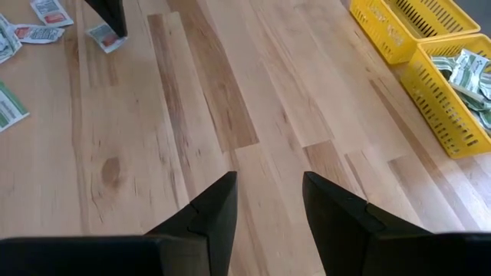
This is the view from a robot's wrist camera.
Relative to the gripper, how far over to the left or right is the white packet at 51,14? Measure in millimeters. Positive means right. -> -276
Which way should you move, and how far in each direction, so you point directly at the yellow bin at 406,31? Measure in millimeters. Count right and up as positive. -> [183, 74]
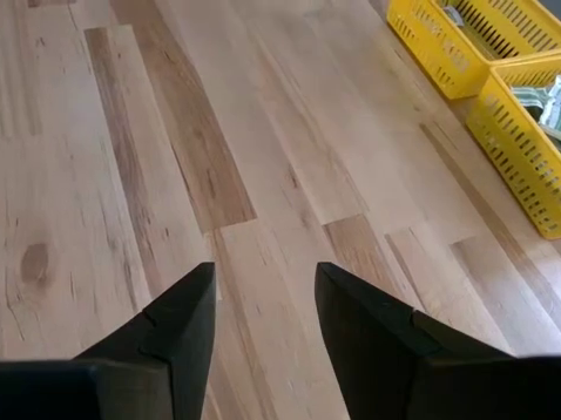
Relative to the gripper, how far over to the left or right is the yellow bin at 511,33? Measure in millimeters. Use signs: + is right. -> 266
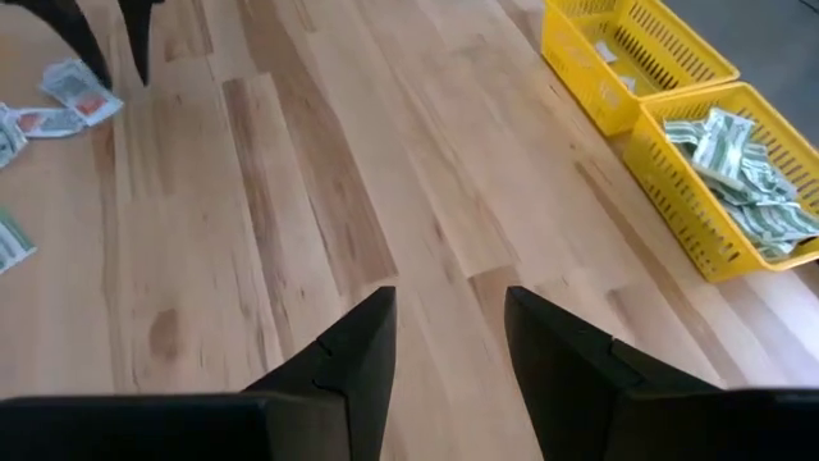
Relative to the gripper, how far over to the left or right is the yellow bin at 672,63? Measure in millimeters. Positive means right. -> 231
